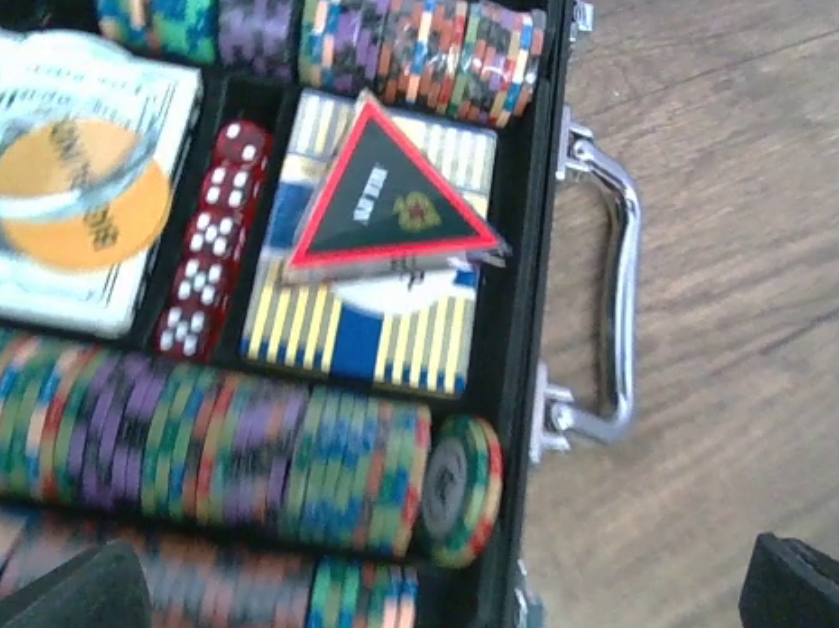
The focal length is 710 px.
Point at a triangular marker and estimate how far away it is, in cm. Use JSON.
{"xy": [385, 212], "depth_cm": 20.5}
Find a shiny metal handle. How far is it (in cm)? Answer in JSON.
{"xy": [581, 157], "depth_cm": 24.2}
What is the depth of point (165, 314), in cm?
20.6
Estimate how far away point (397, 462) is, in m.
0.178
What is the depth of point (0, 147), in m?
0.206
